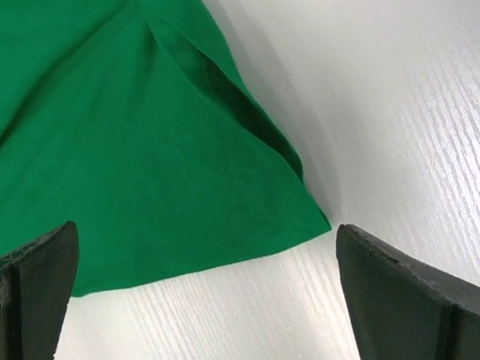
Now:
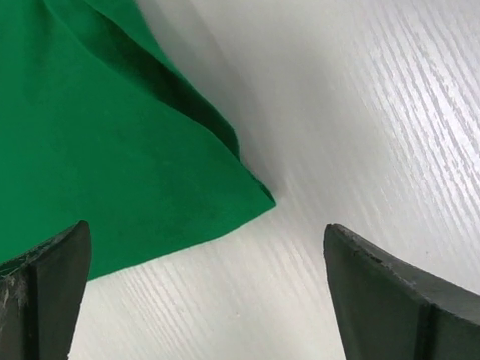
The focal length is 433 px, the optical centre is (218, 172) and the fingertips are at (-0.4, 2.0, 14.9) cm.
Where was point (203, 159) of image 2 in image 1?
[271, 182]
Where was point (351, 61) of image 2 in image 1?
[409, 108]
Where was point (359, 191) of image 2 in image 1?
[409, 223]
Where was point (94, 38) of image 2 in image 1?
[194, 72]
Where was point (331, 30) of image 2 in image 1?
[394, 81]
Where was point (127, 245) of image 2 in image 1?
[193, 253]
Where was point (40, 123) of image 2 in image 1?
[133, 139]
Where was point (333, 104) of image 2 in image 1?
[391, 144]
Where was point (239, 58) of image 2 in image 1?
[311, 100]
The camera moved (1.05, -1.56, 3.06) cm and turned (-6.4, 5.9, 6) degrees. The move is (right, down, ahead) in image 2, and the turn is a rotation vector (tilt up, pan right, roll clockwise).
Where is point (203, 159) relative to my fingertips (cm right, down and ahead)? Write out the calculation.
In image 1: (271, 182)
Lens distortion: small
With the camera's turn undone = (271, 182) rotated by (6.4, -5.9, -6) degrees = (225, 130)
Parallax in y = 130 - 159 = -29 px
Pixels from centre = 130 - 172 = -42 px
Depth = (focal length * move down - pixels from centre * move ahead) / parallax = (433 * (-1.56) - (-42) * 3.06) / (-29) = (-675.48 - (-128.52)) / (-29) = -546.96 / (-29) = 18.9 cm
Right of the camera = (x - centre x) * depth / focal length = (203 - 218) * 18.9 / 433 = -0.7 cm
Down from the camera = (y - centre y) * depth / focal length = (159 - 172) * 18.9 / 433 = -0.6 cm
From the fingertips = (right, down, depth) - fingertips = (-0.7, -0.6, 18.9) - (-0.4, 2.0, 14.9) = (-0.3, -2.6, 4.0) cm
Between the fingers? no
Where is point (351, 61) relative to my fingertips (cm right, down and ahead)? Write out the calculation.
In image 1: (409, 108)
Lens distortion: small
With the camera's turn undone = (409, 108) rotated by (6.4, -5.9, -6) degrees = (352, 44)
Parallax in y = 44 - 61 = -17 px
Pixels from centre = 44 - 172 = -128 px
Depth = (focal length * move down - pixels from centre * move ahead) / parallax = (433 * (-1.56) - (-128) * 3.06) / (-17) = (-675.48 - (-391.68)) / (-17) = -283.8 / (-17) = 16.7 cm
Right of the camera = (x - centre x) * depth / focal length = (351 - 218) * 16.7 / 433 = 5.1 cm
Down from the camera = (y - centre y) * depth / focal length = (61 - 172) * 16.7 / 433 = -4.3 cm
From the fingertips = (right, down, depth) - fingertips = (5.1, -4.3, 16.7) - (-0.4, 2.0, 14.9) = (5.5, -6.3, 1.8) cm
Between the fingers? no
